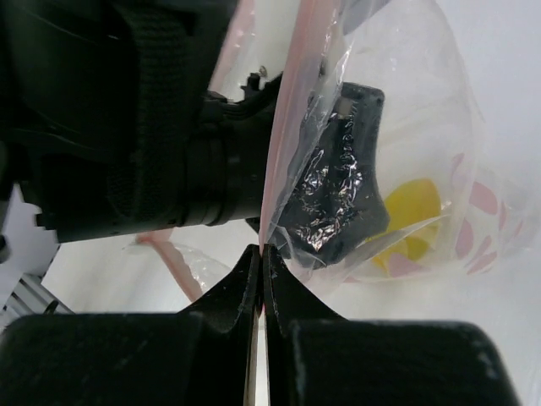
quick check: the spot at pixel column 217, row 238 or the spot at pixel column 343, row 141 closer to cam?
the spot at pixel column 343, row 141

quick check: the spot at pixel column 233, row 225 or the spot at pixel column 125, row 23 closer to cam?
the spot at pixel column 125, row 23

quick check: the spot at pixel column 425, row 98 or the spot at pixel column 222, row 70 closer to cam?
the spot at pixel column 425, row 98

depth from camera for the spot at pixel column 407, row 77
about 0.41m

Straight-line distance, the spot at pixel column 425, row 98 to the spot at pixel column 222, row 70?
about 0.35m

